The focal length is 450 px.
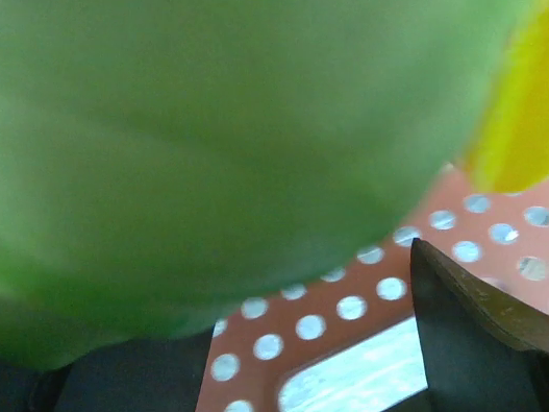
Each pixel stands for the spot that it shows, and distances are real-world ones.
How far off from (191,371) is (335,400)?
0.627ft

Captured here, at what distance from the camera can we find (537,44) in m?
0.087

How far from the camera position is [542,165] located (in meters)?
0.101

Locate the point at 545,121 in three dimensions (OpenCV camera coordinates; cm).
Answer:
(6.2, -1.9, 9.5)

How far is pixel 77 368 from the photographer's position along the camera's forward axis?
71 mm

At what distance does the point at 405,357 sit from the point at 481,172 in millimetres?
199

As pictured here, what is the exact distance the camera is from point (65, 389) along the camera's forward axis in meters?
0.068

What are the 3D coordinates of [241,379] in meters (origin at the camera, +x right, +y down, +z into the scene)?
(-0.009, 0.050, 0.133)

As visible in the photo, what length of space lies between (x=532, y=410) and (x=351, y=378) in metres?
0.229

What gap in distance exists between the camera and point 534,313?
80mm

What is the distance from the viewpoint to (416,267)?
0.134 meters

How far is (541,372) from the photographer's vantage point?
5.3 cm

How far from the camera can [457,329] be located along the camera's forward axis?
90 millimetres

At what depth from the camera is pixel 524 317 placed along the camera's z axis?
0.255 feet

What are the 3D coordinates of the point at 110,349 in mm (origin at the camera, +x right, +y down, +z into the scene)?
(-27, 24, 81)
